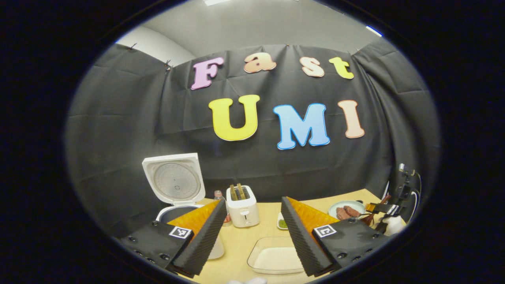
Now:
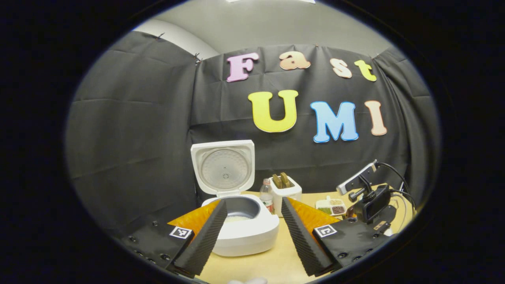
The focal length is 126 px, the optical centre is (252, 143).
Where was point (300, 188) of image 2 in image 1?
[254, 200]
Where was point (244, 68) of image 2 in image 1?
[207, 75]
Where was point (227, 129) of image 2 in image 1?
[189, 138]
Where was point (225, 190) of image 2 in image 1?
[180, 200]
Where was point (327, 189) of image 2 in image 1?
[297, 197]
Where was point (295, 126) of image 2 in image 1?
[257, 133]
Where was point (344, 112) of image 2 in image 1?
[313, 114]
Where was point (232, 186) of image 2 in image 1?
[186, 196]
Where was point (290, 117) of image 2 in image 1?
[250, 124]
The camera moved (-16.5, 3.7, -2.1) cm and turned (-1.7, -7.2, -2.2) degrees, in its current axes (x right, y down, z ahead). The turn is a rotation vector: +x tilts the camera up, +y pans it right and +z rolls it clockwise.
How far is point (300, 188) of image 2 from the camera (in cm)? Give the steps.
In image 1: (254, 200)
Lens distortion: too large to triangulate
Depth by eye ≈ 53.4 cm
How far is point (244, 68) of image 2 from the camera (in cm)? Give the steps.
In image 1: (207, 75)
Lens distortion: too large to triangulate
Depth by eye ≈ 91.3 cm
